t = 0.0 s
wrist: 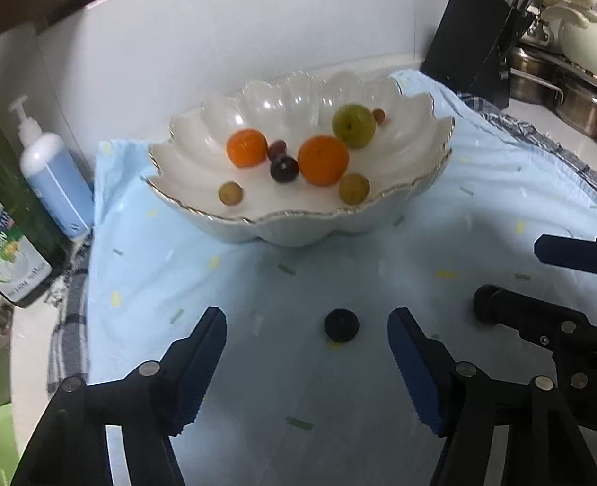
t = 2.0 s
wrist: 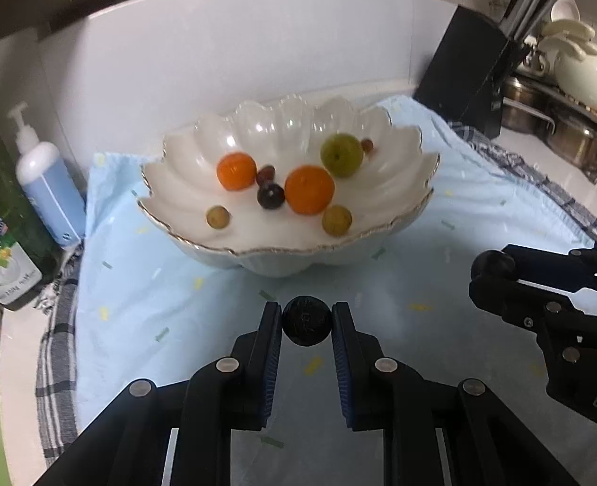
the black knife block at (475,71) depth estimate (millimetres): 340
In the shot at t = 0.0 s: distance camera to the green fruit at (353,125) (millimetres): 281
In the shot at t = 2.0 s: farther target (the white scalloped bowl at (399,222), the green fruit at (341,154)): green fruit
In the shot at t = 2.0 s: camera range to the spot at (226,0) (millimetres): 254
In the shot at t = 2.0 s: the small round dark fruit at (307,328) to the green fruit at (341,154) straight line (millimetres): 228
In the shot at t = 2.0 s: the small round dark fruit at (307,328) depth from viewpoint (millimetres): 116
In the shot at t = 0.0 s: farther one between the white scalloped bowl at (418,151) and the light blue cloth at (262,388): white scalloped bowl
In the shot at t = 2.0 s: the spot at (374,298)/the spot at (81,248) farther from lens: spot at (81,248)
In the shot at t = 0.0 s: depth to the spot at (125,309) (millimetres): 204
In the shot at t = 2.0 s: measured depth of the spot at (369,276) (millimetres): 232
